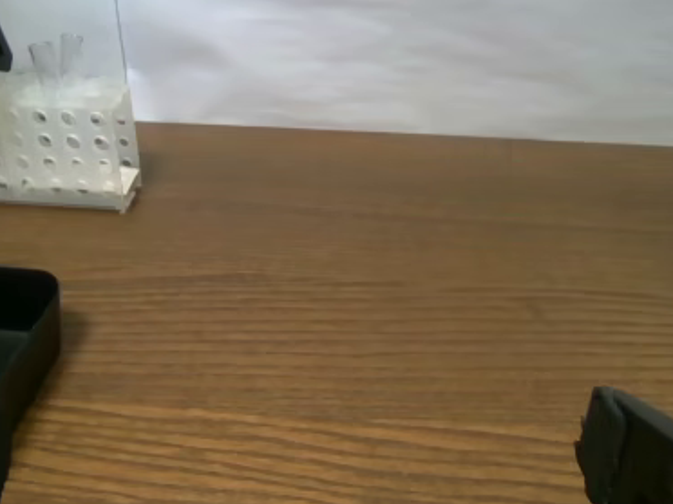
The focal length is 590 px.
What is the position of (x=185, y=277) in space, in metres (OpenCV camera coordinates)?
(-0.104, 0.017, 0.400)

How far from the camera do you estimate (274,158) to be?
56.1 centimetres

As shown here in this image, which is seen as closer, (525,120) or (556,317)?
(556,317)

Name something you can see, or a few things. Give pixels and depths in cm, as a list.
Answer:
- rack (13, 145): 43.0 cm

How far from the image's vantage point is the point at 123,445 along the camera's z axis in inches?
11.24

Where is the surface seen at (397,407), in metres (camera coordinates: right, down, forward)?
(0.031, 0.082, 0.320)

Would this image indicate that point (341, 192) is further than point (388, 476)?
Yes

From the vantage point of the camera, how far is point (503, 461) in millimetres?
297

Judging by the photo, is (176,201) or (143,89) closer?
(176,201)

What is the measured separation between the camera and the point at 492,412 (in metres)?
0.323

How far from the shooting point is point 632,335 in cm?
38.4

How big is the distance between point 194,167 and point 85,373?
26.1 centimetres

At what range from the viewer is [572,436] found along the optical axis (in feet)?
1.030

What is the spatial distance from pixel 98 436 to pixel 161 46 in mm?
420

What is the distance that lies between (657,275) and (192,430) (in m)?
0.343

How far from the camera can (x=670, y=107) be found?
615 mm

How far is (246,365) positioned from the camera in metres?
0.336

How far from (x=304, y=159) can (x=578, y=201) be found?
24.4cm
